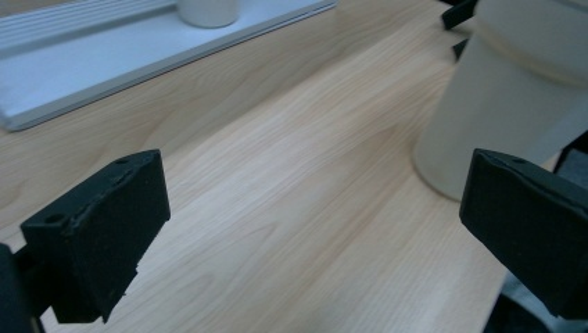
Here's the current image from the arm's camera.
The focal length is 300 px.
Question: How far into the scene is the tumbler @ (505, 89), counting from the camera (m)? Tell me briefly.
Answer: The range from the camera to the tumbler @ (505, 89) is 0.159 m.

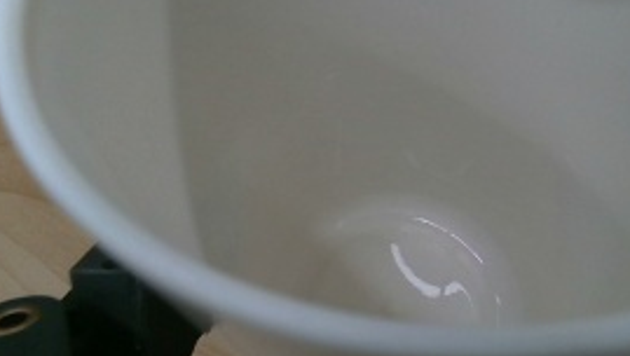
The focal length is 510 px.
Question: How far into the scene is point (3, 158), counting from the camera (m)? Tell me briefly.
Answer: The range from the camera to point (3, 158) is 0.246 m.

